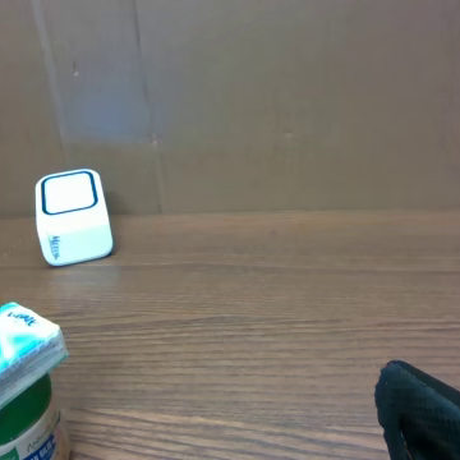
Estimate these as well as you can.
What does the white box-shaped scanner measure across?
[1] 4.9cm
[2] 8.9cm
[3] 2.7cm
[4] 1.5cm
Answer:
2
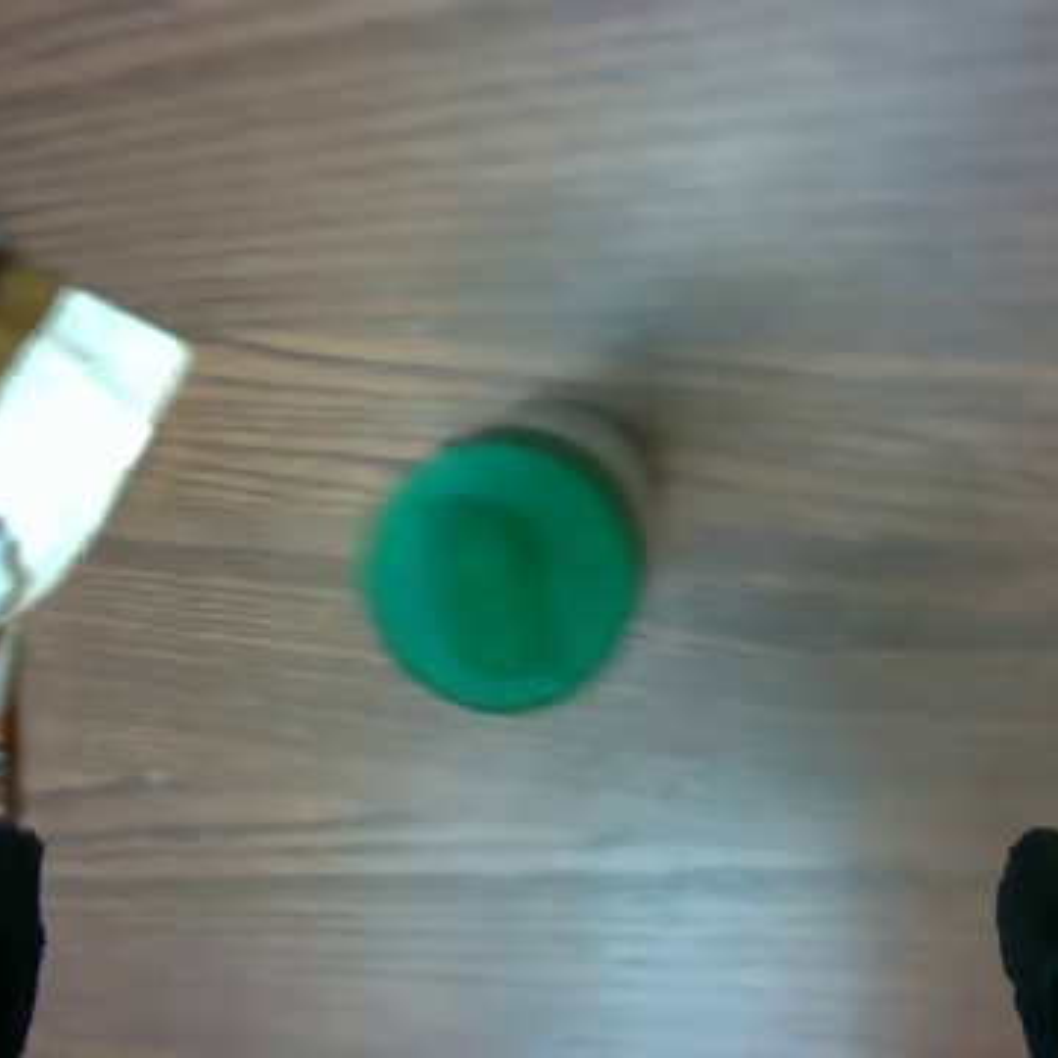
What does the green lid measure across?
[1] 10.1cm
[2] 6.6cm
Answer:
2
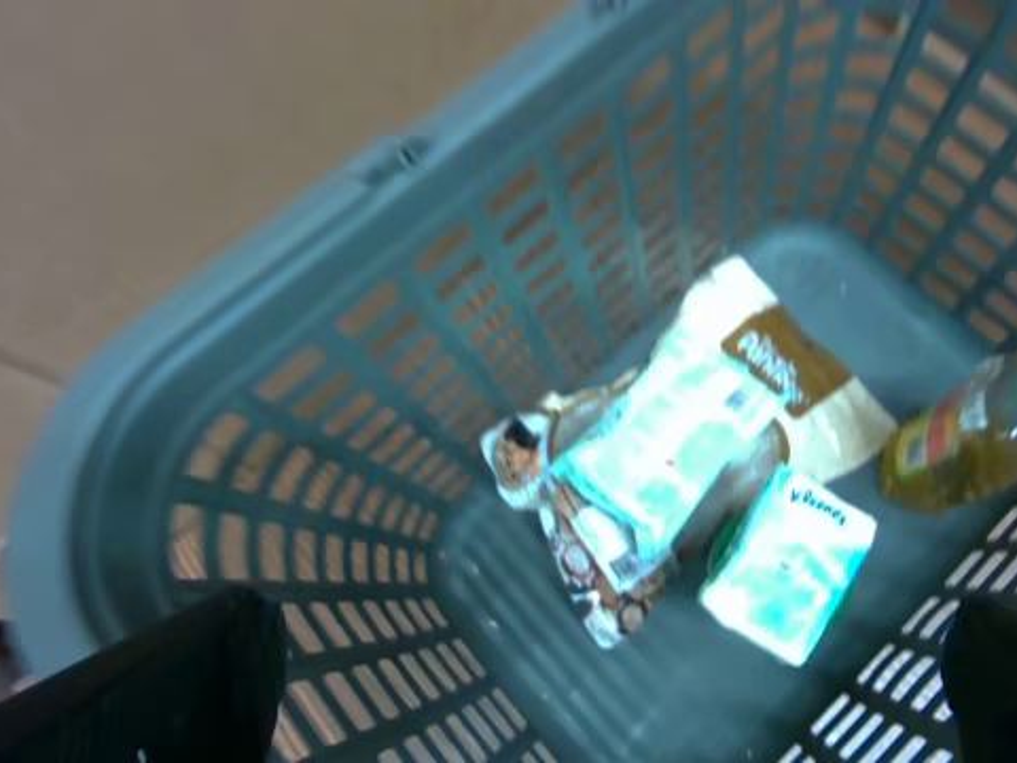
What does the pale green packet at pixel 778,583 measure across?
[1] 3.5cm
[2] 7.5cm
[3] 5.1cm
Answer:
3
